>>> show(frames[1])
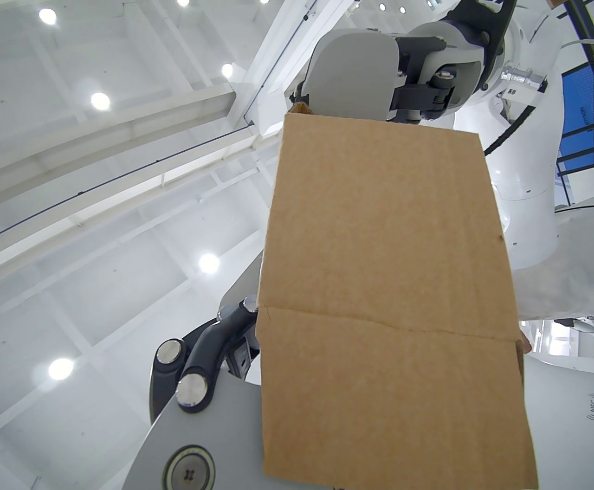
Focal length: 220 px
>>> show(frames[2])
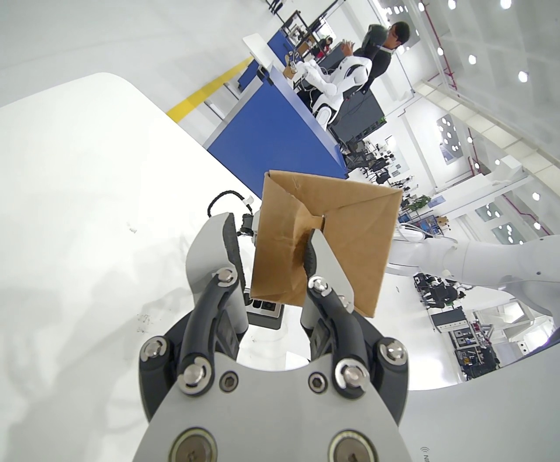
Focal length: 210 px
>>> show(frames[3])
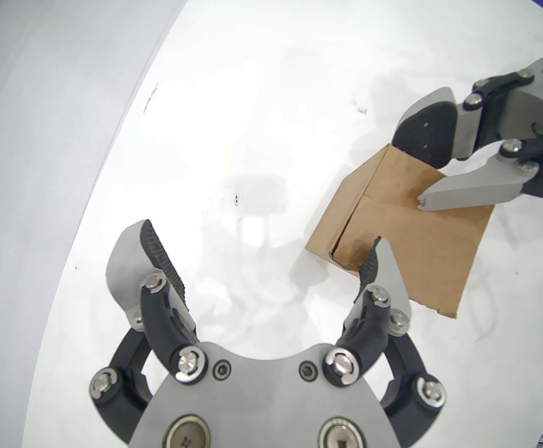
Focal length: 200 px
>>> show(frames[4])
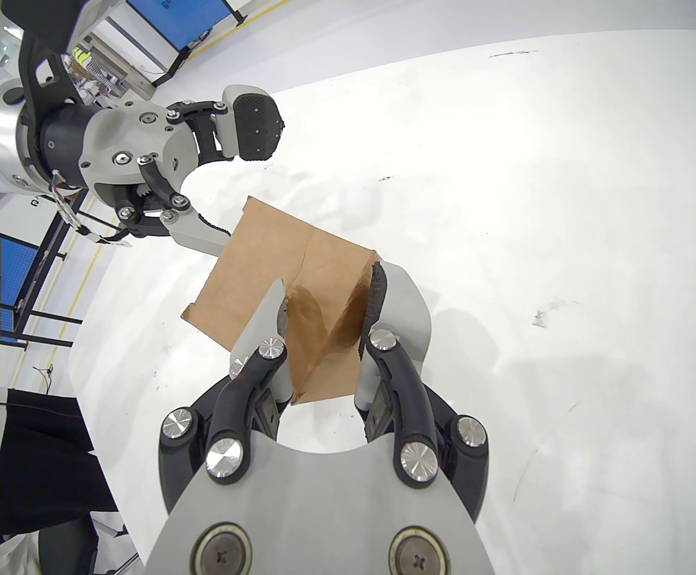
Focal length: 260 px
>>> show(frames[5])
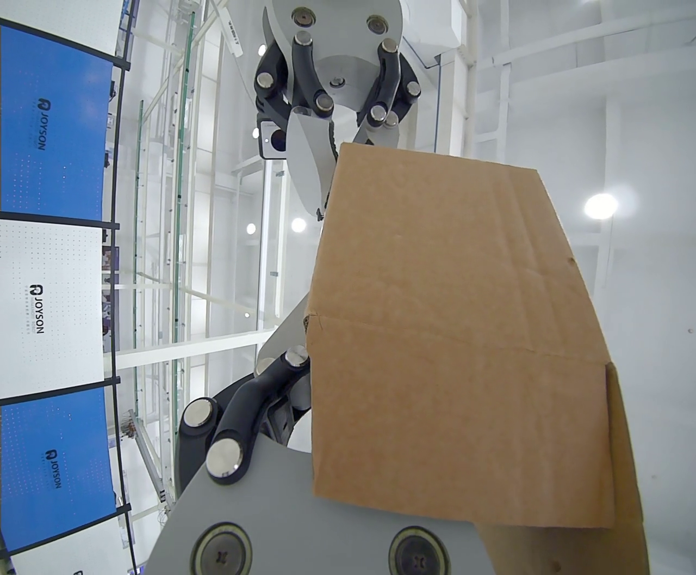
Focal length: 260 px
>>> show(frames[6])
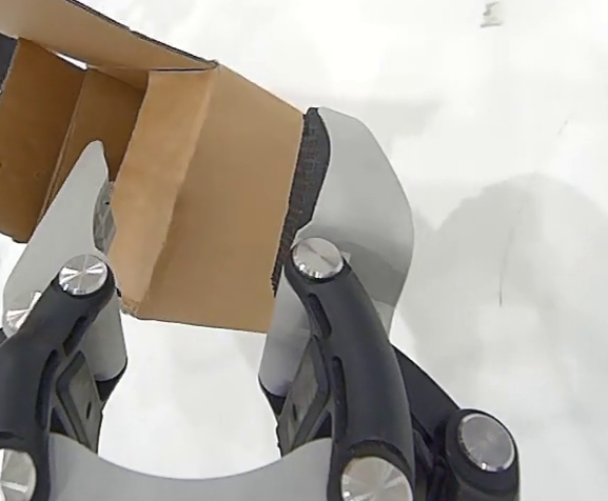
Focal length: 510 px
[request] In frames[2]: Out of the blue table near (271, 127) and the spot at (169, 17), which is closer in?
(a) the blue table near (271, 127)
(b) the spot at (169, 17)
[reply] (a) the blue table near (271, 127)
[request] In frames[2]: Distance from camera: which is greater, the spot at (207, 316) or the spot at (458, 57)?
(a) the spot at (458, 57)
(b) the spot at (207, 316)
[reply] (a) the spot at (458, 57)
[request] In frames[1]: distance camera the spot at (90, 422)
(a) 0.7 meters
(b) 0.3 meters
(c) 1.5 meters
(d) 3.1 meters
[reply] (d) 3.1 meters
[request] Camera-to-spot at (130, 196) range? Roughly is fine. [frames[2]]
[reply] 0.3 meters
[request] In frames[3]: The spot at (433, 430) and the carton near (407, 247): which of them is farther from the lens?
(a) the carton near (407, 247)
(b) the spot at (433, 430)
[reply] (b) the spot at (433, 430)
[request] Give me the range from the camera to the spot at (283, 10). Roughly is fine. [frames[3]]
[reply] 0.2 meters
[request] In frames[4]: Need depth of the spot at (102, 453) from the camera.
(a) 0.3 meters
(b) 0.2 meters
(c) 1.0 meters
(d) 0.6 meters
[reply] (a) 0.3 meters
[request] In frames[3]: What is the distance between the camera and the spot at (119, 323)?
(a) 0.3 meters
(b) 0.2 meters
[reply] (b) 0.2 meters
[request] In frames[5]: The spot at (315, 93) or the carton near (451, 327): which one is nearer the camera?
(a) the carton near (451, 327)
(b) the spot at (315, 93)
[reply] (a) the carton near (451, 327)
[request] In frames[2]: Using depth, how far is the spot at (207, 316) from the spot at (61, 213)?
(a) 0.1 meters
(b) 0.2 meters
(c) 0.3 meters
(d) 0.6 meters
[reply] (c) 0.3 meters
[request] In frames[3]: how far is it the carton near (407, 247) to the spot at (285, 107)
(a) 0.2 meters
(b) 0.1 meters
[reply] (a) 0.2 meters
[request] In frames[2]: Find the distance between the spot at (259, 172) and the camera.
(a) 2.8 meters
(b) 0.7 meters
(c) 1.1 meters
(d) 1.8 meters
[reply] (c) 1.1 meters
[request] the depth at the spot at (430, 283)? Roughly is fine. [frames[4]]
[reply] 0.2 meters
